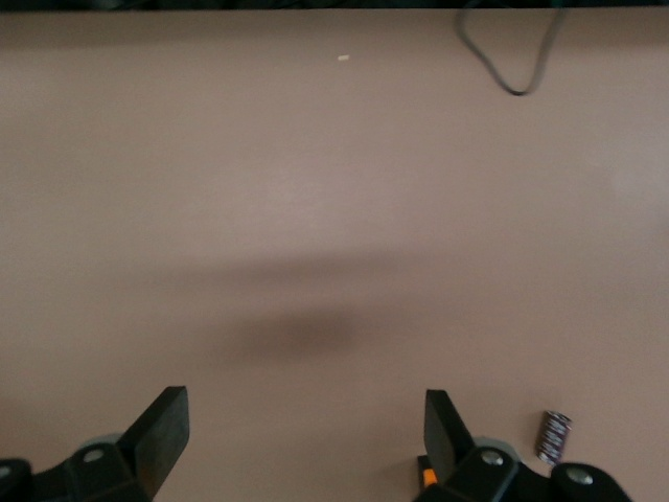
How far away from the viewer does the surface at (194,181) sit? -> Roughly 48.6 centimeters from the viewpoint.
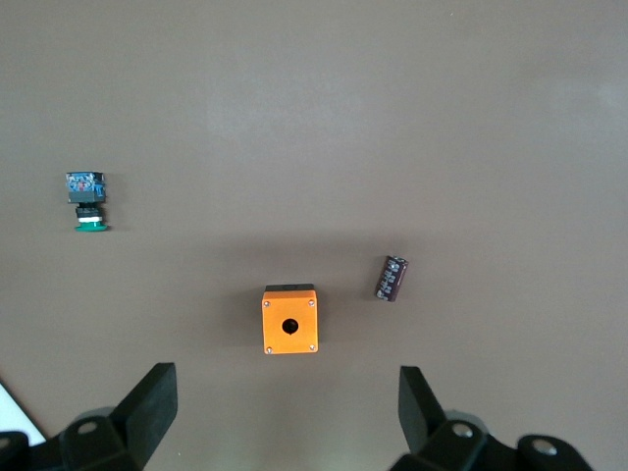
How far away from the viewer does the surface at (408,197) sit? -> Roughly 54.6 centimeters from the viewpoint.
